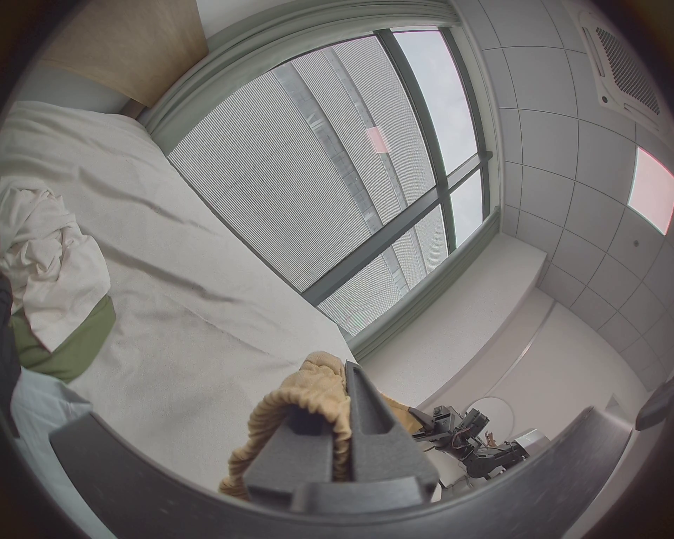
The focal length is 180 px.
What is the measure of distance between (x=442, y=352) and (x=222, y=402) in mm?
2017

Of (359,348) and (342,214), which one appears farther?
(359,348)

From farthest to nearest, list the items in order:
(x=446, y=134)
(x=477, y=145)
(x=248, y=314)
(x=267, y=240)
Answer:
1. (x=477, y=145)
2. (x=446, y=134)
3. (x=267, y=240)
4. (x=248, y=314)

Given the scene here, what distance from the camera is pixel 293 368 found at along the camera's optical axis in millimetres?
528

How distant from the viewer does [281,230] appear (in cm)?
116.4

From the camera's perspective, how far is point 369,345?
6.046 ft

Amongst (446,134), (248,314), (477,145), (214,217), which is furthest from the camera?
(477,145)

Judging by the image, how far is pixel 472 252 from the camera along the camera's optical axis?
1940mm

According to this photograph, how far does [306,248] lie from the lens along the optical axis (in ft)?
4.33

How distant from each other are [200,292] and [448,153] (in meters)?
2.14

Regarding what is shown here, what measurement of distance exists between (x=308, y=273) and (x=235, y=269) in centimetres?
79.4

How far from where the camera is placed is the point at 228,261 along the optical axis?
637 mm

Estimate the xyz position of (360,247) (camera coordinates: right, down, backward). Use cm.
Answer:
(20.2, -18.1, -151.3)

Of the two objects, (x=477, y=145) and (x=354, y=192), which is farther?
(x=477, y=145)

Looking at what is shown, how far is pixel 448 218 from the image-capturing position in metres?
1.72

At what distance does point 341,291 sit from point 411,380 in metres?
1.20

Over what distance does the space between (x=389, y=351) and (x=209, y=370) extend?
6.528 feet

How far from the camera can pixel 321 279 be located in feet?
4.93

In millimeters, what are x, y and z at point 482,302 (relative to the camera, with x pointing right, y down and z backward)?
(1667, 380, -1720)

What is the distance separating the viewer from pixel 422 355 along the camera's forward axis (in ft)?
5.64

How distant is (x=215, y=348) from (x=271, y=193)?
95.5 centimetres

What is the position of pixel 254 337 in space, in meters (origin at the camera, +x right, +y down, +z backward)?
(-0.234, 0.194, -0.471)

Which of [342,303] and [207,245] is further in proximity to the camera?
[342,303]
